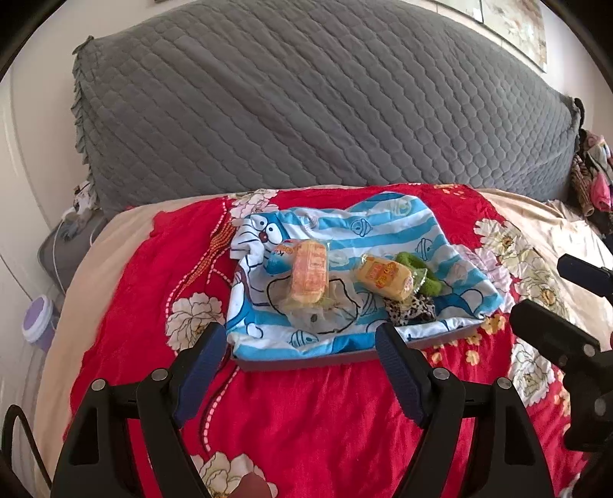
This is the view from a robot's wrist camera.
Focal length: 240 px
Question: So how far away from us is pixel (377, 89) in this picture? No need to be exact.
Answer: About 44 cm.

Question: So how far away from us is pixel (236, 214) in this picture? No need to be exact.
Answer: About 44 cm.

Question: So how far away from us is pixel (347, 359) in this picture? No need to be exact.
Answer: About 23 cm.

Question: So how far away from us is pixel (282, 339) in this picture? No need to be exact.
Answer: About 26 cm.

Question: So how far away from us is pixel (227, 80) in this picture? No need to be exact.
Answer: About 40 cm.

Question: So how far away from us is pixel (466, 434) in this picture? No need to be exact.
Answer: About 16 cm.

